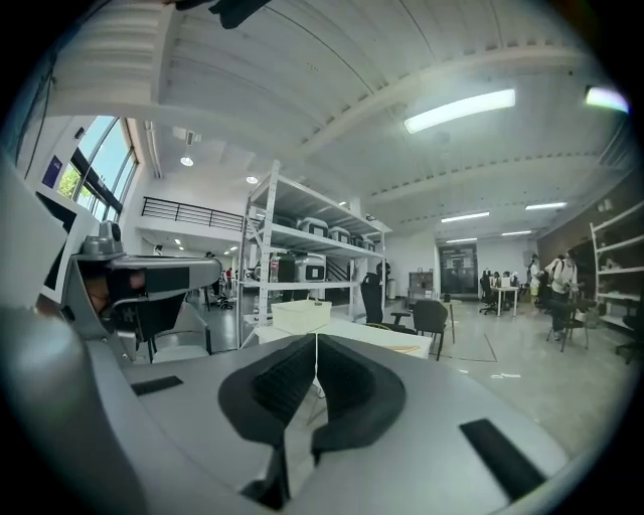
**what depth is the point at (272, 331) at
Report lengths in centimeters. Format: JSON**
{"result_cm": 79.0}

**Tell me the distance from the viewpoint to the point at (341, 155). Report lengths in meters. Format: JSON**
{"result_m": 2.004}

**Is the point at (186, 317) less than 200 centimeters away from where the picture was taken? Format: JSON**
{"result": true}

